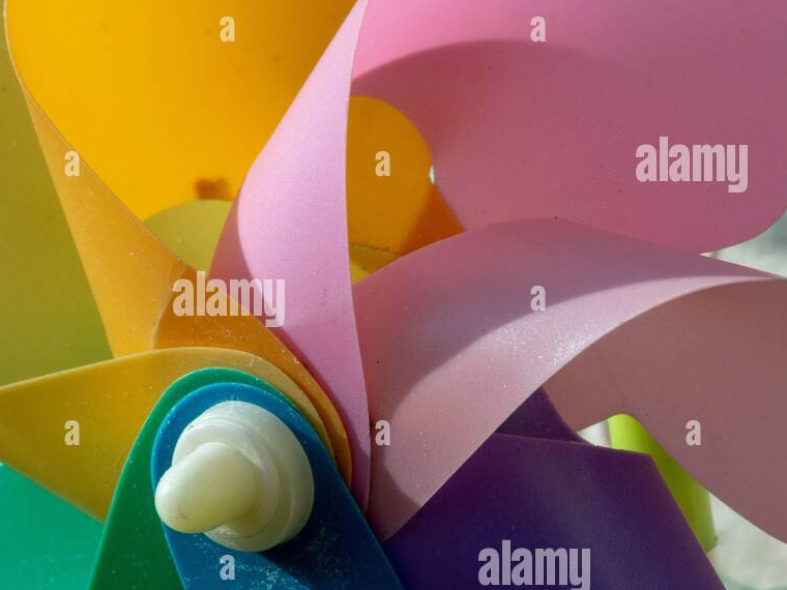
1. How far back from the lens is the white plastic center cap near (237, 479) in mm?
212
2. How far back from the lens is point (448, 8) in mm?
236
3. How far back from the lens is point (184, 286) in mm?
233
